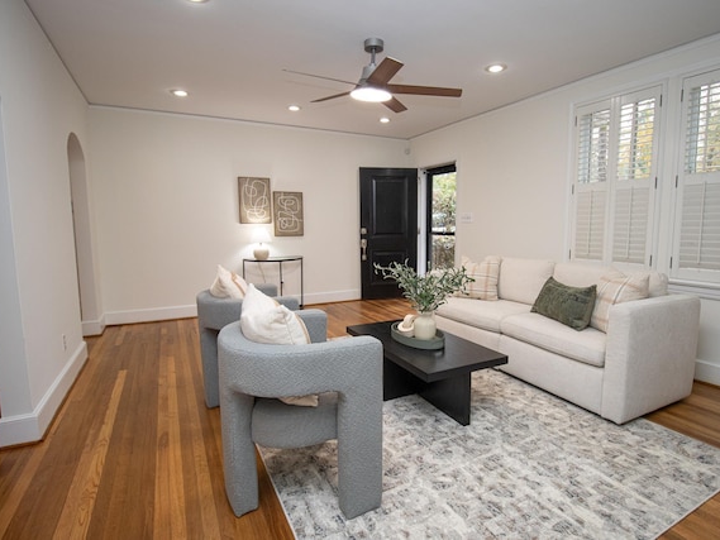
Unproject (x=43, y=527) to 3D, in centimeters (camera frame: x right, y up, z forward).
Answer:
(-134, -110, 173)

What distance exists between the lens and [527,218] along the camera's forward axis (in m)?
4.53

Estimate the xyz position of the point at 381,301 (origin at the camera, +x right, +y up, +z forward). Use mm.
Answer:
(362, -517, 6401)

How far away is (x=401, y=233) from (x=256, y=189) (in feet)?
7.91

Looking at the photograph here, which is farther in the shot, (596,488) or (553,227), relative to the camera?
(553,227)

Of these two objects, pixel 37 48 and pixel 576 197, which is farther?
pixel 576 197

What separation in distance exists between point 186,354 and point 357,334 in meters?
1.94

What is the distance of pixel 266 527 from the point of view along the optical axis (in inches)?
66.3

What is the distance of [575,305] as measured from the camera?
2926 mm

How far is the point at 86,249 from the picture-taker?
4.51 m

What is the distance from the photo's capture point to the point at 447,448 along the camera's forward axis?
2223 millimetres

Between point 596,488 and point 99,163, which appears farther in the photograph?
point 99,163

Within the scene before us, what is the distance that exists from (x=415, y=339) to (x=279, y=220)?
3749 mm

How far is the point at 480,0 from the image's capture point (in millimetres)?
2501

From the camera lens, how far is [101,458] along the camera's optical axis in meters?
2.23

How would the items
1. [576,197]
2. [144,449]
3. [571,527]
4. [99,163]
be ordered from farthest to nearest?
[99,163] > [576,197] > [144,449] > [571,527]

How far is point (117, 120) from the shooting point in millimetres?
4897

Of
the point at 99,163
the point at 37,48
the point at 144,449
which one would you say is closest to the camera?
the point at 144,449

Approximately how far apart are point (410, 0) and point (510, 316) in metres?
2.45

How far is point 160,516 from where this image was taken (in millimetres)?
1768

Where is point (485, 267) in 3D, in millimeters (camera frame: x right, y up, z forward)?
(1308, 27, 4023)

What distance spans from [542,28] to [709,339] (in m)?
2.78

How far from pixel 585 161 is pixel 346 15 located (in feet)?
8.91
